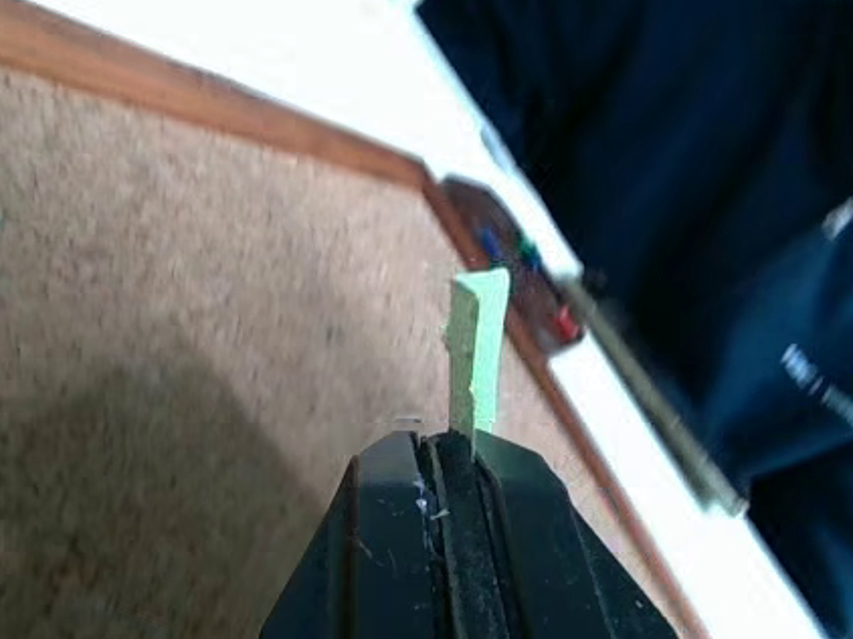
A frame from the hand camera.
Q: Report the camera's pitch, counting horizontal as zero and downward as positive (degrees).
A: 20
